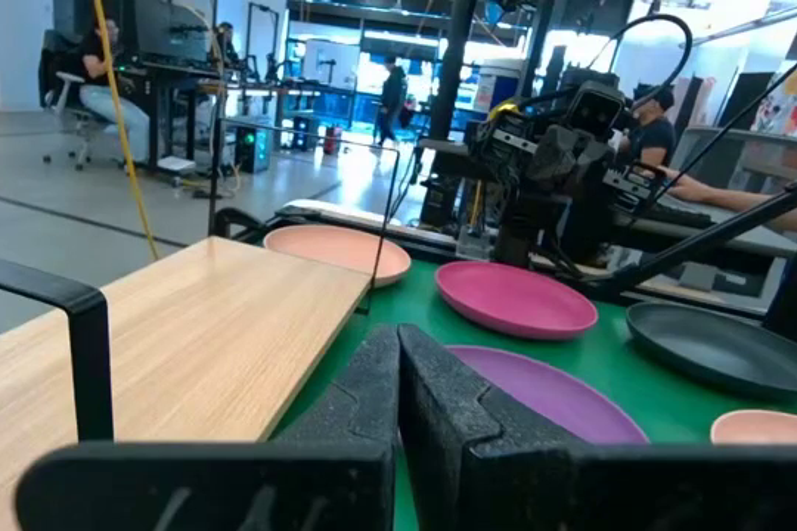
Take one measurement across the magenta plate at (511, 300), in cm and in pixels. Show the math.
Physical size ≈ 18.5 cm
Edge pixels: (436, 278), (593, 323)
Size in the image = √((593 - 436)² + (323 - 278)²) = 163 px
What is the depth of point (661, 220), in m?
0.933
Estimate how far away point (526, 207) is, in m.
0.678
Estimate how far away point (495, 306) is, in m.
0.589
